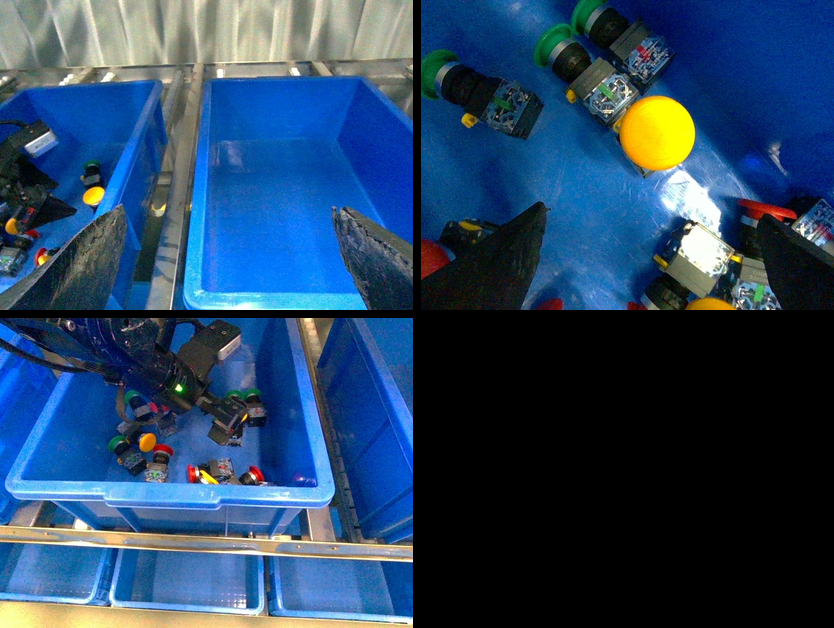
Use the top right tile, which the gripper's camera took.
Input: Distance between end-effector fingertips and the green-capped button seen at (560, 48) (inches)?
Output: ~5.4 inches.
Input: what sideways move puts the gripper in line with the yellow button seen at (657, 133) (inches)?
Output: 0.2 inches right.
Input: What vertical correction in the tool frame aligns the tool tip with the yellow button seen at (657, 133) (inches)?
Output: 0.7 inches up.
Input: 0.6 inches forward along the gripper axis — would that still leave it short of the yellow button seen at (657, 133)?
Output: Yes.
